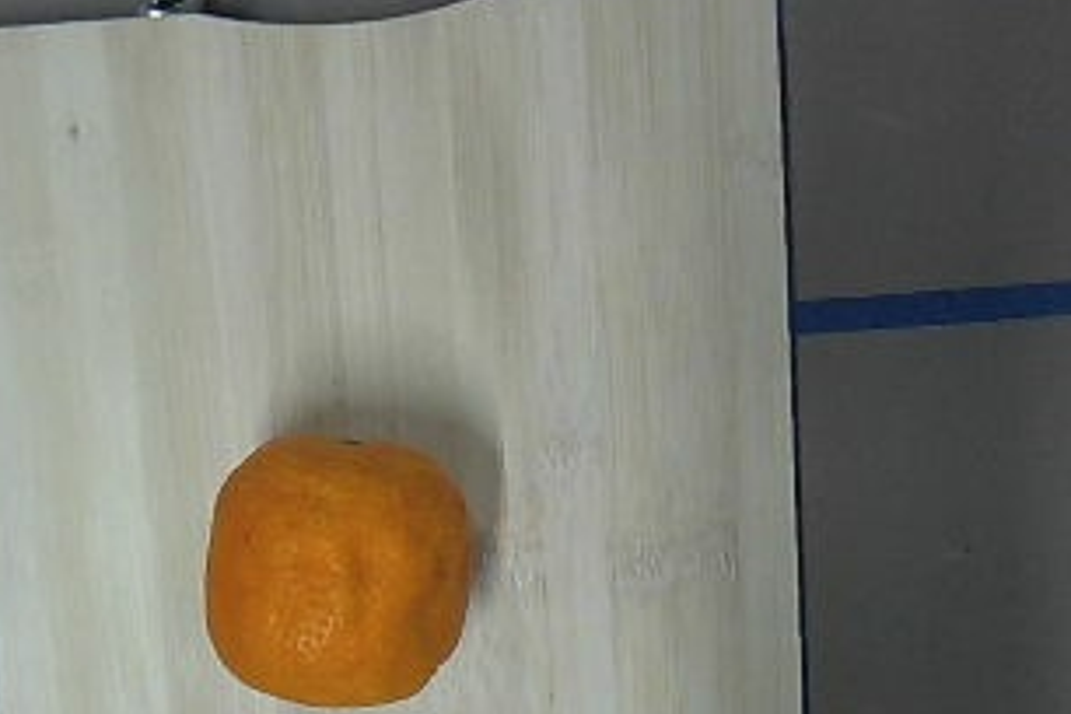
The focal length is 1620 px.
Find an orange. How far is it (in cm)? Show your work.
Position in the image: (337, 575)
Edges: (325, 709), (357, 442)
Size in the image = √((357 - 325)² + (709 - 442)²) = 269 px
Actual size ≈ 7.1 cm
Depth = focal length × actual size / size in the image = 1620 × 7.1 / 269 = 42.8 cm
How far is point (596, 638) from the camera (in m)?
0.479
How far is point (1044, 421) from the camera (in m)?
0.471
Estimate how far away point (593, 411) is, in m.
0.467
